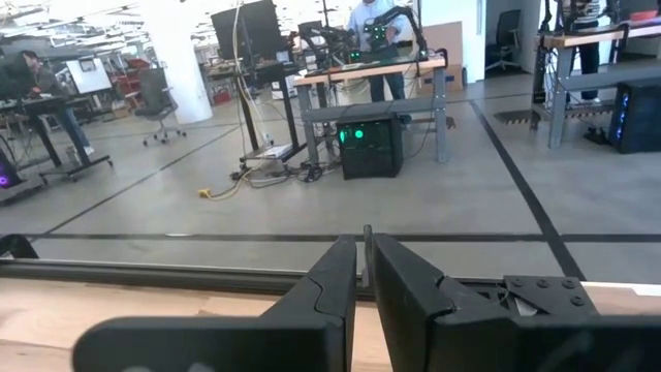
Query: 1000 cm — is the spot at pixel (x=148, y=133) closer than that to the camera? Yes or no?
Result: Yes.
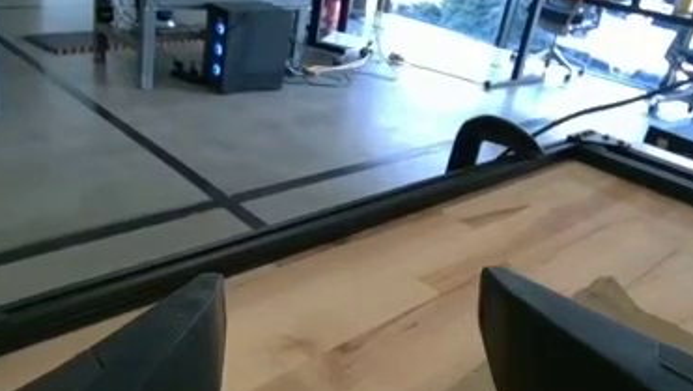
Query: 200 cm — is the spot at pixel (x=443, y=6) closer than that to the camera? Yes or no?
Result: No.
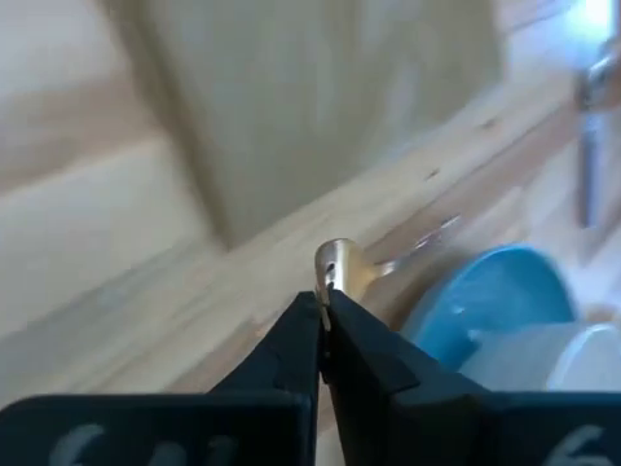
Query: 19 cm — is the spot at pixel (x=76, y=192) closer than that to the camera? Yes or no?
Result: Yes.
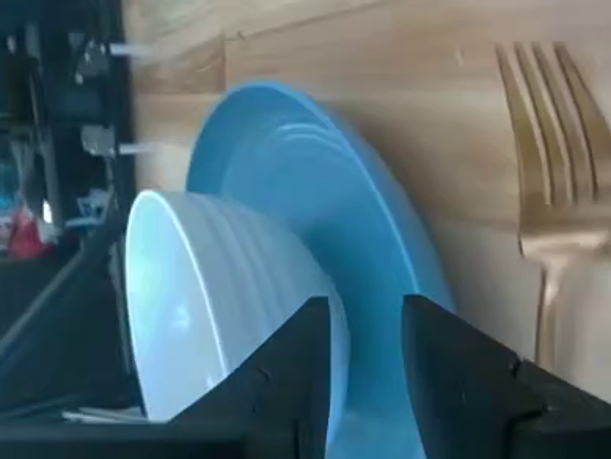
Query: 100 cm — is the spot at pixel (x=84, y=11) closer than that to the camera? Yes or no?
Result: Yes.
